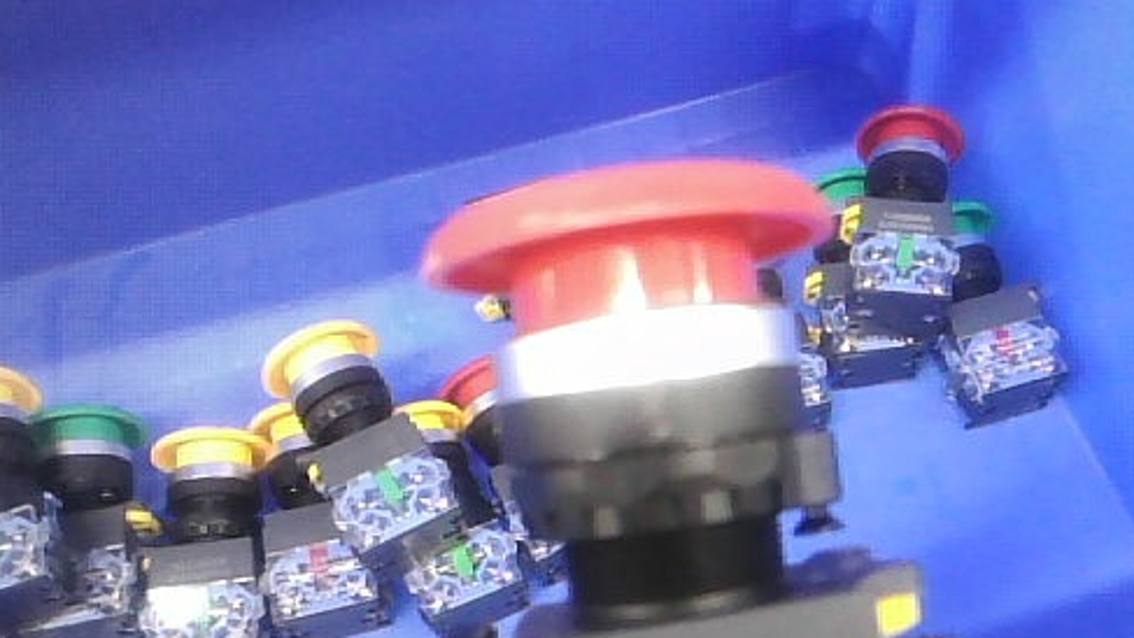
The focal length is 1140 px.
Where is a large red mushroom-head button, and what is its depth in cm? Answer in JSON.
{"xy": [590, 245], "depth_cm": 10.6}
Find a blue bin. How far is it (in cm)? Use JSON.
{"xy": [217, 143], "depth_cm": 41.9}
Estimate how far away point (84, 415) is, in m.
0.381
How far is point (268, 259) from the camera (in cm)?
45.0
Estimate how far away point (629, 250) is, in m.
0.106
